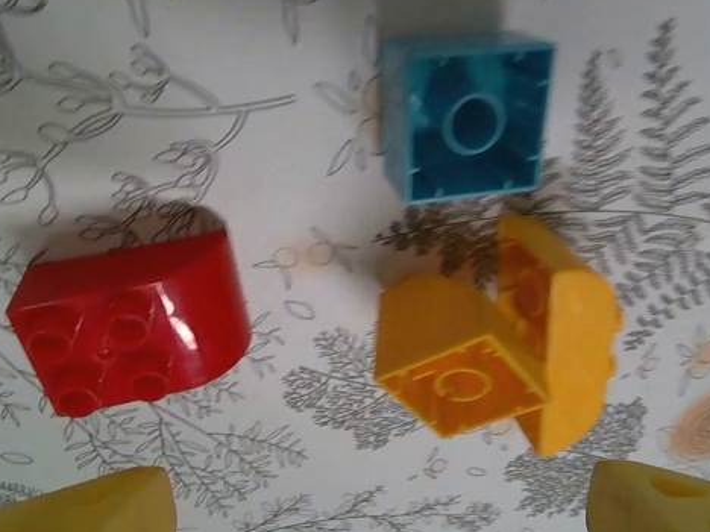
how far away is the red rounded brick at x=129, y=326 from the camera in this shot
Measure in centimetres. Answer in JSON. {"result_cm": 13.1}
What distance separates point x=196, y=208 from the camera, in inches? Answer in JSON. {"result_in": 5.6}
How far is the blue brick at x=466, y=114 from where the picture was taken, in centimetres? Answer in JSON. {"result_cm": 12.6}
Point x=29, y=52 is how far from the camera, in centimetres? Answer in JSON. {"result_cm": 11.9}
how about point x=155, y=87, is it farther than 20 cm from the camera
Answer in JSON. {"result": false}
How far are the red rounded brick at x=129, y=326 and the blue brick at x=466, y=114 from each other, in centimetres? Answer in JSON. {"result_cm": 8.7}
